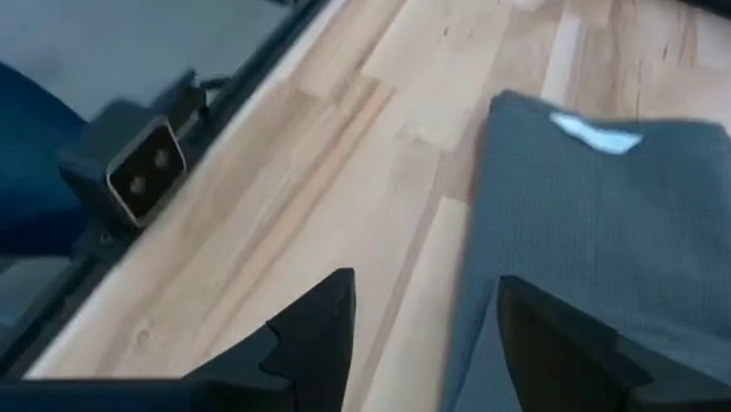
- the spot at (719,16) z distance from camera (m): 0.427
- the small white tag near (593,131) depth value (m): 0.288
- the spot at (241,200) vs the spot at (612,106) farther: spot at (612,106)
